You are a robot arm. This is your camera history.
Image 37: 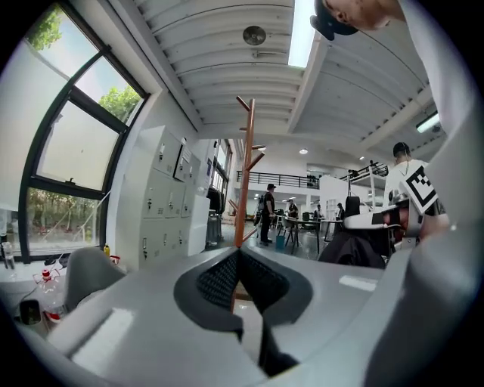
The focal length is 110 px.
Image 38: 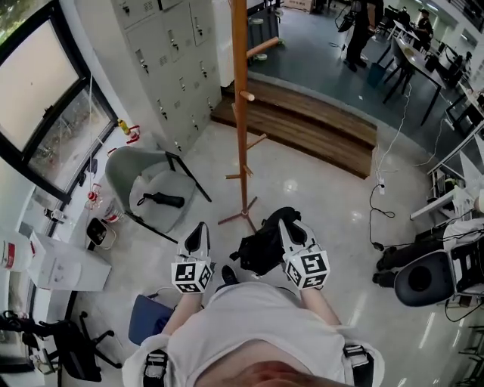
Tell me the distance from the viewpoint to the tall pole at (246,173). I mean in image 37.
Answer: 44 cm
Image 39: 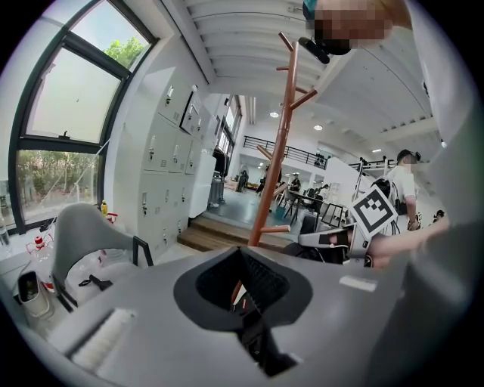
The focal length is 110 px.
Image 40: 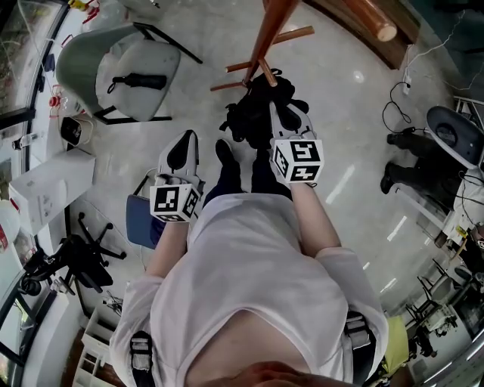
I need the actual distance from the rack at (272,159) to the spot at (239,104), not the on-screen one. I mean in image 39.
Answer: 601 cm
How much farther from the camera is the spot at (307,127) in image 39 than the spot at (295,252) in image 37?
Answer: 211 cm
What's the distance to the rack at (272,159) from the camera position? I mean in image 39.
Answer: 31 cm
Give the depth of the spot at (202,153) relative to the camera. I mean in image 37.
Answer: 268 cm
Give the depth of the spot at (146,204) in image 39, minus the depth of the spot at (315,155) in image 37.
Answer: -426 cm
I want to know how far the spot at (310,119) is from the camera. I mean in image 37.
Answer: 174 cm
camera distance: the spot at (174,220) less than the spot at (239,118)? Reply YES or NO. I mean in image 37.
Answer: YES
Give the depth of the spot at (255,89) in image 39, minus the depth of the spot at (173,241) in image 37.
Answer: 35 cm
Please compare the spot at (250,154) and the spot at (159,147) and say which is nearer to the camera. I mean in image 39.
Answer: The spot at (159,147)
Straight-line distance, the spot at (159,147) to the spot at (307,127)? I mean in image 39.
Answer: 593 cm
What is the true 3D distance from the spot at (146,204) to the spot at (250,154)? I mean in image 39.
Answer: 508 cm
